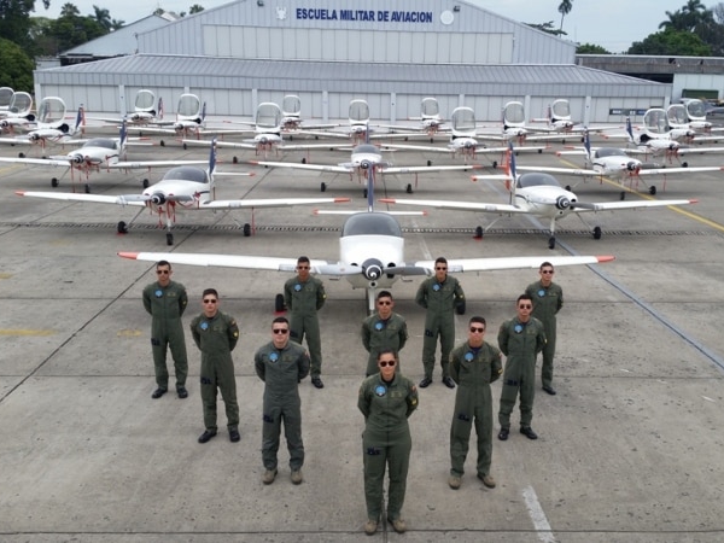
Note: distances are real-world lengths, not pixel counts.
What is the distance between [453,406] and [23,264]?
1137 cm

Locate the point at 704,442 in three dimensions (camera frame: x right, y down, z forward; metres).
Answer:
(4.11, 2.05, 7.87)

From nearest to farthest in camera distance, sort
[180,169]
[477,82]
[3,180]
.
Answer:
1. [180,169]
2. [3,180]
3. [477,82]

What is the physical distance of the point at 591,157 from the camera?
1029 inches

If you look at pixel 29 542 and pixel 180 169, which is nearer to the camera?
pixel 29 542

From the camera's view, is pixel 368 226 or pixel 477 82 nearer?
pixel 368 226

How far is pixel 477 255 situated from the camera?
1661 cm

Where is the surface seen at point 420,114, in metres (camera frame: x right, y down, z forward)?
(4.68, -12.55, 53.68)

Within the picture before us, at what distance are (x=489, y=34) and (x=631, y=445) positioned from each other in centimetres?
5626

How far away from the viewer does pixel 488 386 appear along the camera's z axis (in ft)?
22.8

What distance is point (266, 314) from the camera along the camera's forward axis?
12.5 m

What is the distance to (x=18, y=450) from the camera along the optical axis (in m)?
7.91

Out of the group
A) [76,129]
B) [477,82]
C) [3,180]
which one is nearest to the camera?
[3,180]

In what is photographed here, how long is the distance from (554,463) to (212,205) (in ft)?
42.6

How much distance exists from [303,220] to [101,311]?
9266 millimetres

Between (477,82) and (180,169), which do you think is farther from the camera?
(477,82)

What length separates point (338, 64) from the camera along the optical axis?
58479 mm

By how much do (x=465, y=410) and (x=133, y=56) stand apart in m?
60.7

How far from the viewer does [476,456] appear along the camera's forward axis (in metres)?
7.61

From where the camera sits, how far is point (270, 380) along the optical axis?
700cm

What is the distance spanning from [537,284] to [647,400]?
7.09 feet

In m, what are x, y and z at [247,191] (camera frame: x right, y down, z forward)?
(-4.33, -3.06, 26.16)

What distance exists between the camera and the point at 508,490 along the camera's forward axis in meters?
6.98
